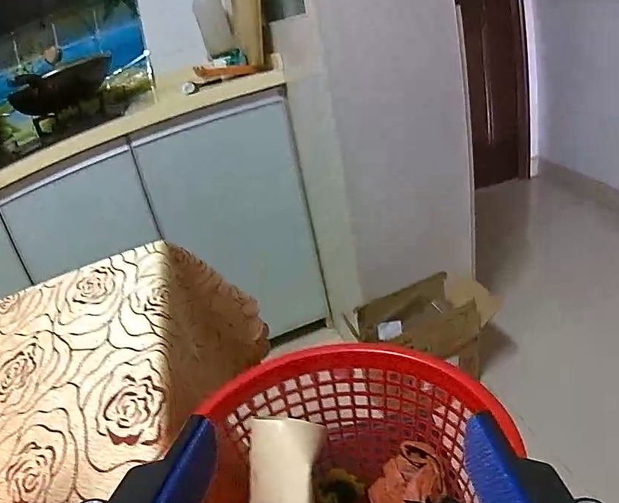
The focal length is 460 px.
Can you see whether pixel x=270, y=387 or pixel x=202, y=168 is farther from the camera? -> pixel x=202, y=168
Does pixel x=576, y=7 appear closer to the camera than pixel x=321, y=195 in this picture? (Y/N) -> N
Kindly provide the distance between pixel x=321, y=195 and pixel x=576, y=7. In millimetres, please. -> 1532
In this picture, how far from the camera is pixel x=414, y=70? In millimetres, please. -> 858
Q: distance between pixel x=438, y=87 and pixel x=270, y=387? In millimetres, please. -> 785
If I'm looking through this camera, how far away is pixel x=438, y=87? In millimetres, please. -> 892
